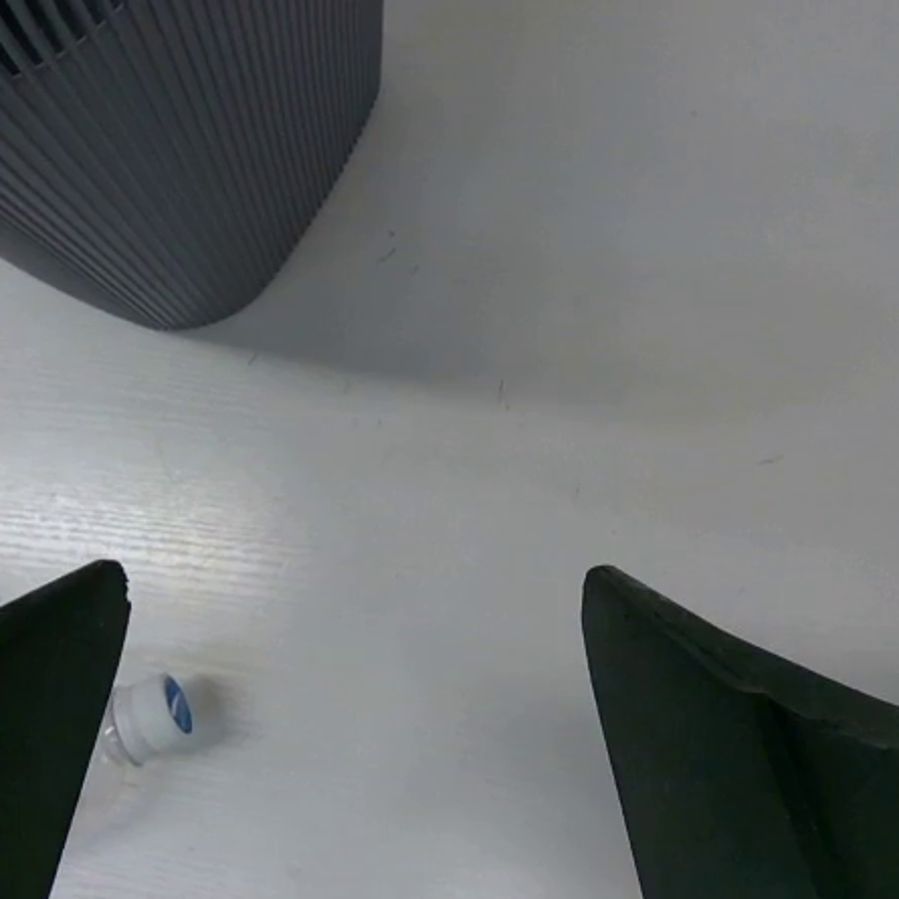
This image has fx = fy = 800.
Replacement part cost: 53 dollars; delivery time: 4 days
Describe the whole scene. A pale, lightly scuffed surface fills most of the view, with a dark grey ribbed container standing at the top left. Two dark gripper fingers reach in from the lower corners. A small clear item with a white and blue top lies at the lower left.
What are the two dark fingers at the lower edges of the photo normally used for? Gripping and picking up objects
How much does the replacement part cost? The replacement part costs 53 dollars.
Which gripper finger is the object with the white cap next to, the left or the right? It is next to the left gripper finger.
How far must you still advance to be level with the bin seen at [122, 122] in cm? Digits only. 13.2
